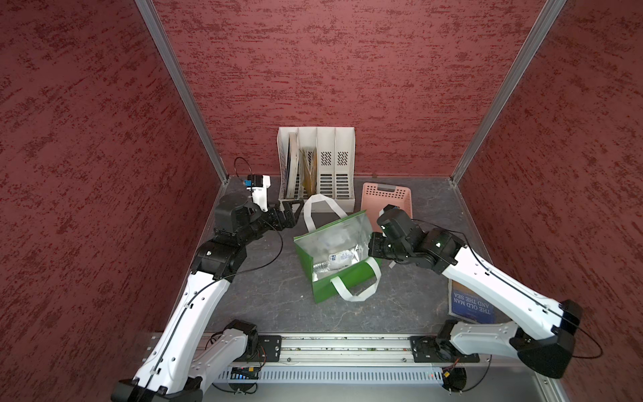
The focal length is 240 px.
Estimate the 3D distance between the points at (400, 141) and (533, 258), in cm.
65.6
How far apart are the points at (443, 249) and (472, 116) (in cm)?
78.3
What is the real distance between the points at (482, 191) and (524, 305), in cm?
76.5
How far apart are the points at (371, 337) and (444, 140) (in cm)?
87.2
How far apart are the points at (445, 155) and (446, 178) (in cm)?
13.3
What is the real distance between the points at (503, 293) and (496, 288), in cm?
1.3
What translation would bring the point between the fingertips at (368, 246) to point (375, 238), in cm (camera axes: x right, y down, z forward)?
0.1, -4.1, -10.0
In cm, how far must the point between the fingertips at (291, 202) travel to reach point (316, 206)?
11.4
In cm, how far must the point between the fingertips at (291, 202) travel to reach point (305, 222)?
11.4
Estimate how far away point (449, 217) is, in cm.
109.0
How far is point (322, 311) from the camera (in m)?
0.827
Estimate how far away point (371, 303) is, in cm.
84.8
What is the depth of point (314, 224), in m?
0.771
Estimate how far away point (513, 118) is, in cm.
88.9
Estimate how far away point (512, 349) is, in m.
0.478
